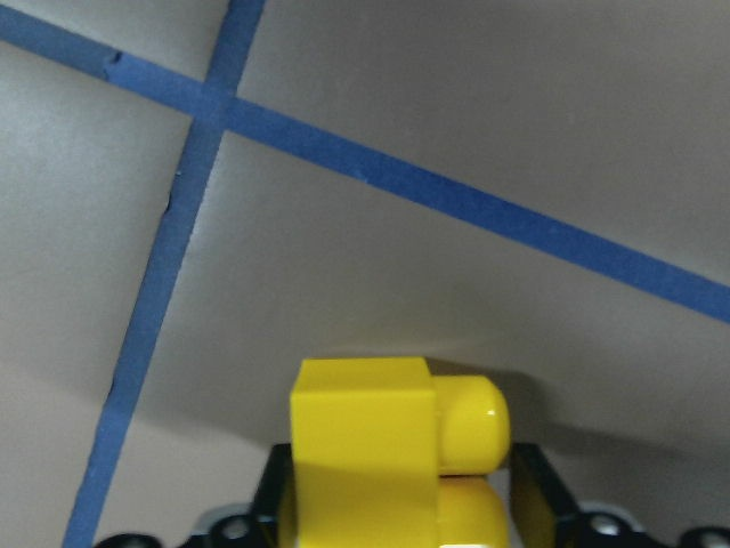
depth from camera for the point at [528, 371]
16.1 cm
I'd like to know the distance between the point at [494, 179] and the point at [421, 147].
2.3 cm
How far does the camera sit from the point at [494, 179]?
15.4 cm
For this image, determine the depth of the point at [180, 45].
15.5 cm
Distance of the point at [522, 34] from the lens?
14.8 cm
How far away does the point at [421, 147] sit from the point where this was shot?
15.4 cm
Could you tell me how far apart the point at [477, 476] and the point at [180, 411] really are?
9.4 cm
